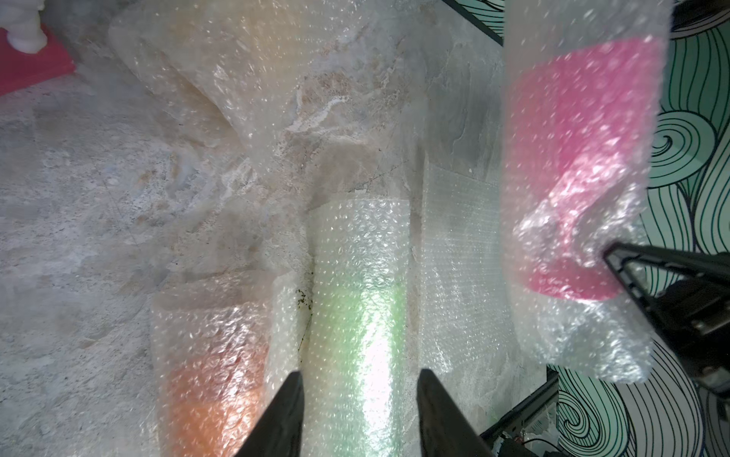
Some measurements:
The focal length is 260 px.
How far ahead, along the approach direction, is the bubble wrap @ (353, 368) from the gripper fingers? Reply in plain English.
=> Along the gripper's pointing direction, the bubble wrap @ (353, 368) lies ahead of the fingertips by 0.099 meters.
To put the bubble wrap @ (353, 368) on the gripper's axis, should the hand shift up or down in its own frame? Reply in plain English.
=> In gripper coordinates, pointing straight at the bubble wrap @ (353, 368) requires the gripper to move down.
